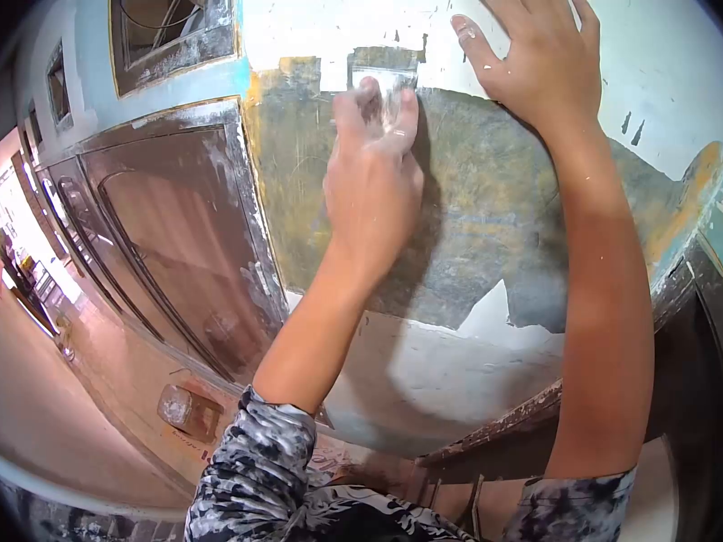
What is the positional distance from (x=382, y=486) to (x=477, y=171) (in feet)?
5.668

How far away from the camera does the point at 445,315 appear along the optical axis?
1.342 feet

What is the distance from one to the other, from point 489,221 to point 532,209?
0.165 feet

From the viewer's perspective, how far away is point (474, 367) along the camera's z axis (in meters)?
0.494

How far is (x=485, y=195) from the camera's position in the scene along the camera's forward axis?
0.256 meters

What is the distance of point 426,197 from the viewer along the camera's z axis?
284 millimetres

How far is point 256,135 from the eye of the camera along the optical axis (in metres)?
0.288

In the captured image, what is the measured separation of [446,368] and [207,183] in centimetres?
56.4

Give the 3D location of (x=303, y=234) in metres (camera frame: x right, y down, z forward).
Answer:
(-0.082, -0.051, 0.386)

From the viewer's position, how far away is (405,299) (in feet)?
1.359

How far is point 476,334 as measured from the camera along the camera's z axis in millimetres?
417

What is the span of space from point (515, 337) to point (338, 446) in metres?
1.817

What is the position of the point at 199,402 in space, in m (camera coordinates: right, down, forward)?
(-1.228, 0.978, 1.661)

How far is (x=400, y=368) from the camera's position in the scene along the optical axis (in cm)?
58.4

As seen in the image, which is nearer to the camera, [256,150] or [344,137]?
[344,137]

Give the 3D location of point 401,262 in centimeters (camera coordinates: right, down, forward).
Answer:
(5.3, -1.1, 36.2)

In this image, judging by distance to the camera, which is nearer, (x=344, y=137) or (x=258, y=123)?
(x=344, y=137)

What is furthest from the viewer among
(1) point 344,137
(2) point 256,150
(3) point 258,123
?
(2) point 256,150

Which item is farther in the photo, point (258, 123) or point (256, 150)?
point (256, 150)

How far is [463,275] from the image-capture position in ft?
1.122

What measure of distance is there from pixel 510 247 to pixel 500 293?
8.1 cm

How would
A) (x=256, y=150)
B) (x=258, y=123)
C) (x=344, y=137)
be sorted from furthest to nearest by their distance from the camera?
(x=256, y=150) → (x=258, y=123) → (x=344, y=137)

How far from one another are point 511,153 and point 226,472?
0.416 meters
